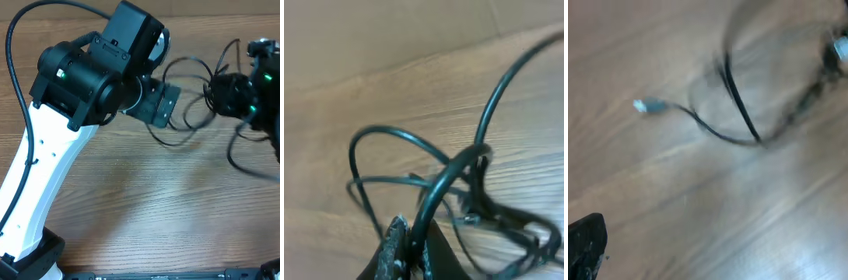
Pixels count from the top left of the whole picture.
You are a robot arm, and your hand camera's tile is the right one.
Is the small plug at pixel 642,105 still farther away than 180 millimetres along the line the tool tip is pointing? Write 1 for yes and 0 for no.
1
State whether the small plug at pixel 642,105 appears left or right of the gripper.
left
